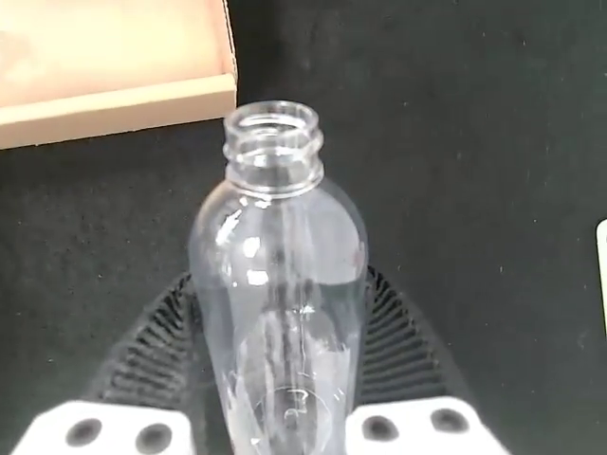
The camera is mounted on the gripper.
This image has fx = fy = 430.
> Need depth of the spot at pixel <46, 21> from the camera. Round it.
The depth is 21 centimetres.
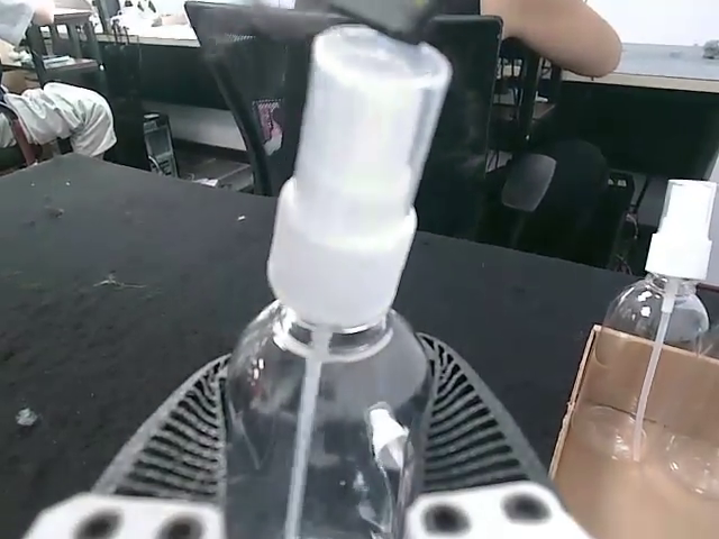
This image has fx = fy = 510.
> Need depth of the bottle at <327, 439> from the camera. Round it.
The depth is 10 centimetres.
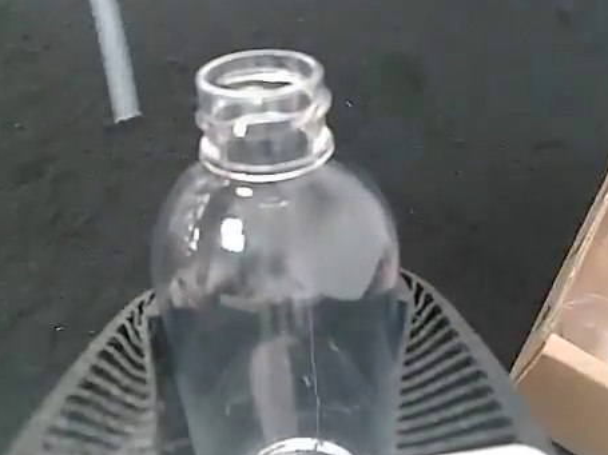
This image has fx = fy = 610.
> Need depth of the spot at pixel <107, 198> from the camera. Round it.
The depth is 26 centimetres.
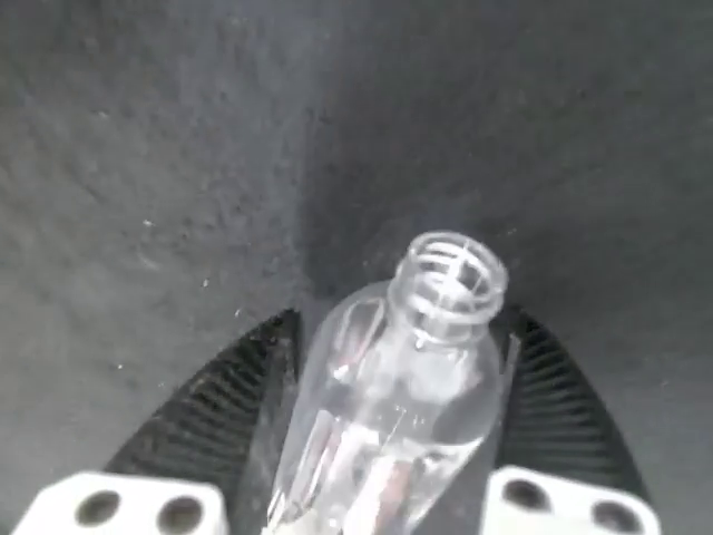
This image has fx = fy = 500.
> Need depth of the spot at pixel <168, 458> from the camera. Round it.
The depth is 9 centimetres.
